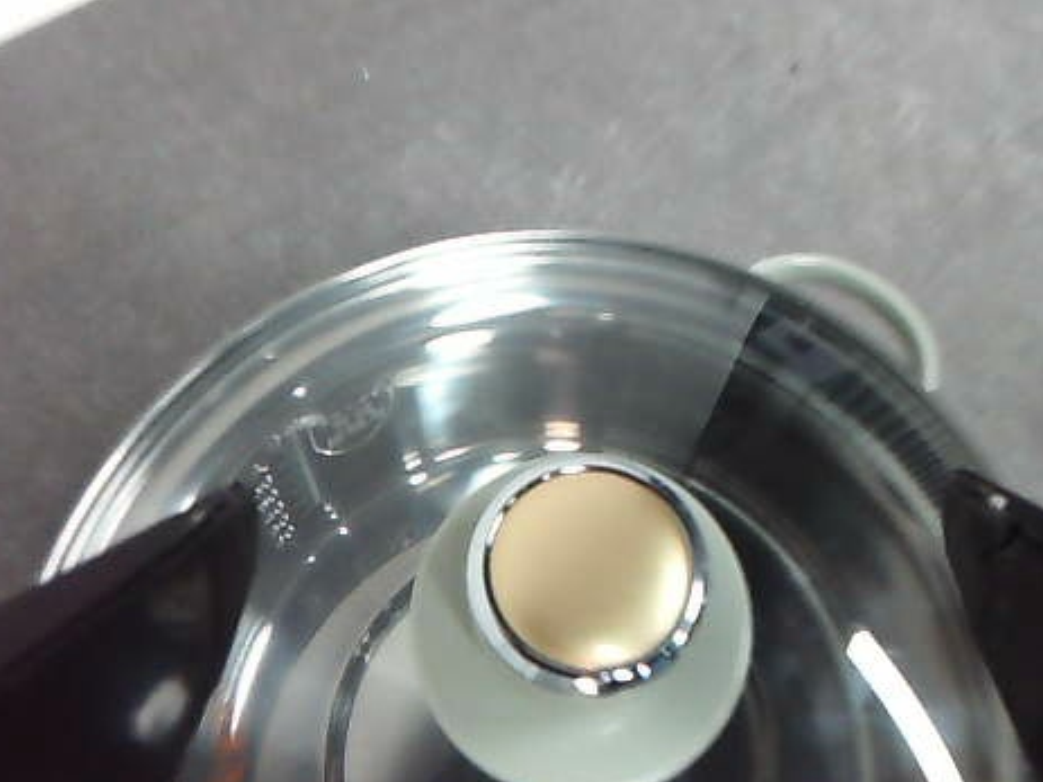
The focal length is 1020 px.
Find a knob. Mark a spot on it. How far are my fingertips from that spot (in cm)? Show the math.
Where the fingertips would meet: at (601, 509), depth: about 13.3 cm
Knob: at (586, 627), depth: about 19.2 cm
Forward = object depth - fingertip depth = 19.2 - 13.3 = 5.9 cm
Right of the fingertips: about -0.3 cm
Down from the fingertips: about 3.4 cm
Distance = sqrt(forward^2 + right^2 + down^2) = sqrt(5.9^2 + (-0.3)^2 + 3.4^2) = 6.8 cm
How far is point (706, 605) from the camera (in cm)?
20.2
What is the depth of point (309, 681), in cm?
29.8
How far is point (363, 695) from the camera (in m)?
0.31
